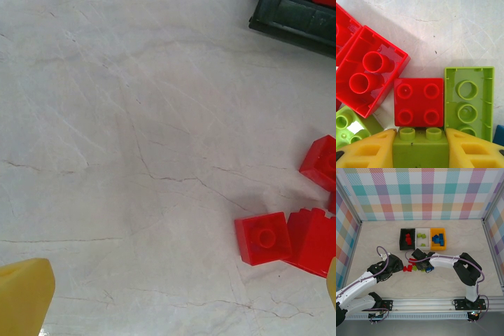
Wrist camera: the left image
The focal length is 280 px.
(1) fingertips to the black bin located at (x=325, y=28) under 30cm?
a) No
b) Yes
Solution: b
